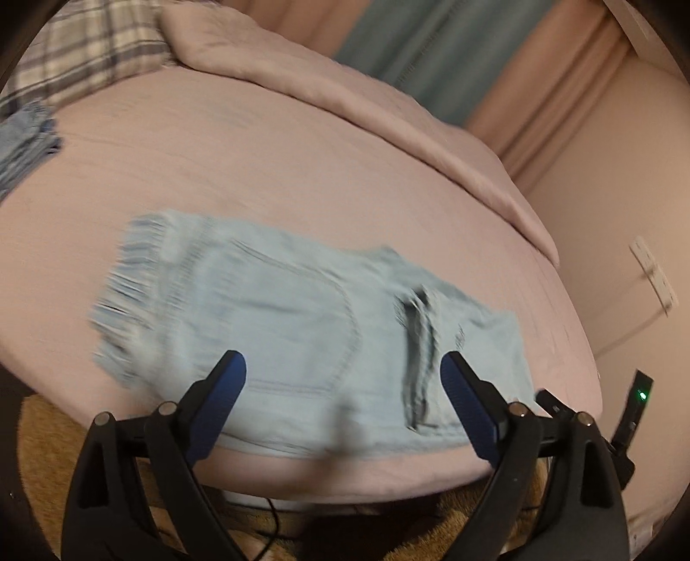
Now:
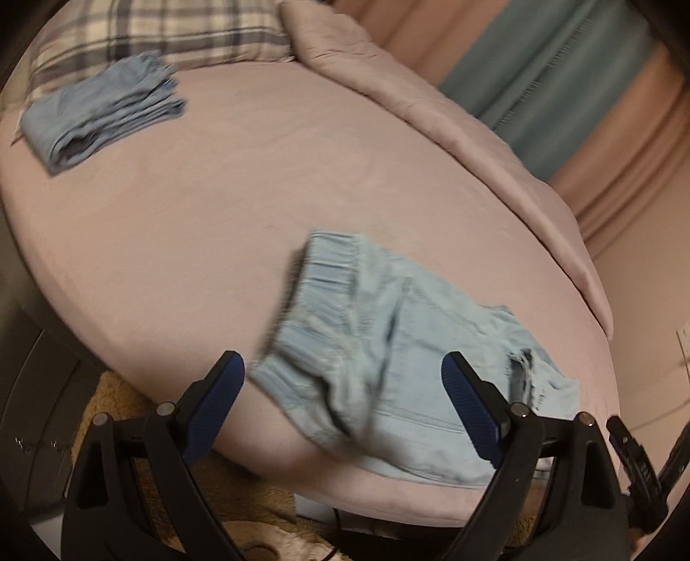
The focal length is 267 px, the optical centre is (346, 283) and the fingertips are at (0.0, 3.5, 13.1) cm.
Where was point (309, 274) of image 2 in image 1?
[114, 258]
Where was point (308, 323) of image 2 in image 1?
[107, 300]
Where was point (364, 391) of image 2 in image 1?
[178, 361]
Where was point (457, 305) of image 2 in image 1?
[306, 256]
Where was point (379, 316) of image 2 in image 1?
[196, 284]
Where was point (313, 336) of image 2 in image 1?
[110, 312]
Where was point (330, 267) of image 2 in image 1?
[134, 248]
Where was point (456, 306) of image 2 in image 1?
[305, 257]
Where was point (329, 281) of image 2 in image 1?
[132, 260]
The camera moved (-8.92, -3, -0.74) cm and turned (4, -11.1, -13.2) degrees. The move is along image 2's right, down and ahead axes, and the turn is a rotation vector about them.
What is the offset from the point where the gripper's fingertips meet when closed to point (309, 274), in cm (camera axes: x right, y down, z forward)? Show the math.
Same point in image 1: (114, 258)
Lens distortion: too large to triangulate
Depth by eye ≈ 15.6 cm
Right of the camera = (x - centre x) · depth / focal length = (309 - 346) · 15.6 / 267 = -2.2 cm
Down from the camera = (y - centre y) · depth / focal length = (274 - 283) · 15.6 / 267 = -0.5 cm
Offset = (right, down, depth) - fingertips = (-2.2, -0.5, 15.6) - (0.0, 3.5, 13.1) = (-2.2, -4.0, 2.5) cm
If I closed now, would that point be between the fingertips? no
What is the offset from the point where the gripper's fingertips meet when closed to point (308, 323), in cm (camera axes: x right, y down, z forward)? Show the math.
Same point in image 1: (107, 300)
Lens distortion: too large to triangulate
Depth by eye ≈ 14.2 cm
Right of the camera = (x - centre x) · depth / focal length = (308 - 346) · 14.2 / 267 = -2.0 cm
Down from the camera = (y - centre y) · depth / focal length = (323 - 283) · 14.2 / 267 = 2.1 cm
Offset = (right, down, depth) - fingertips = (-2.0, 2.1, 14.2) - (0.0, 3.5, 13.1) = (-2.0, -1.4, 1.1) cm
If I closed now, would that point be between the fingertips? maybe
